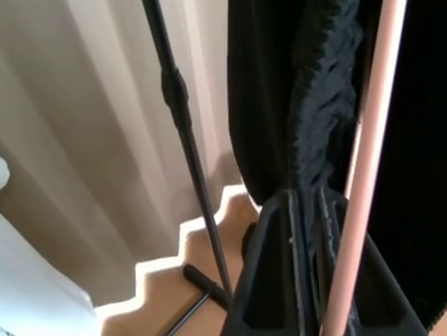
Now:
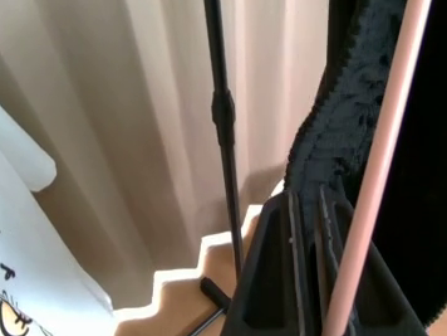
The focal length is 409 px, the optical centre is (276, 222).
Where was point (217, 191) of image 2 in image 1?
[189, 177]
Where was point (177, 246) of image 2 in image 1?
[155, 235]
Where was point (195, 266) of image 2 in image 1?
[176, 254]
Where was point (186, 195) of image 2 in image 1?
[157, 184]
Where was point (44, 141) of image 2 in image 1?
out of view
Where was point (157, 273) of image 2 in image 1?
[138, 265]
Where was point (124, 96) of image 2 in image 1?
[74, 86]
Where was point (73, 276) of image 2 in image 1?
[43, 277]
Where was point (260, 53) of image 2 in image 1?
[214, 29]
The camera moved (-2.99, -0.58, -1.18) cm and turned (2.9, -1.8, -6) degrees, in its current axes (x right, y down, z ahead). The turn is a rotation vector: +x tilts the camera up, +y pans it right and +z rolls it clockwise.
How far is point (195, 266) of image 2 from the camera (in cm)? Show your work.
In image 1: (176, 254)
Lens distortion: small
With the camera's turn undone = (176, 254) rotated by (-2.9, 1.8, 6) degrees = (185, 265)
Shift in x = 185 - 195 = -10 px
Pixels from centre = 185 - 276 = -91 px
Depth = (focal length * move right - pixels from centre * move ahead) / shift = (409 * (-2.99) - (-91) * (-1.18)) / (-10) = (-1222.91 - 107.38) / (-10) = -1330.29 / (-10) = 133.0 cm
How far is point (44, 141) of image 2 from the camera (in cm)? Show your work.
In image 1: out of view, so can't triangulate
Estimated depth: about 65.7 cm
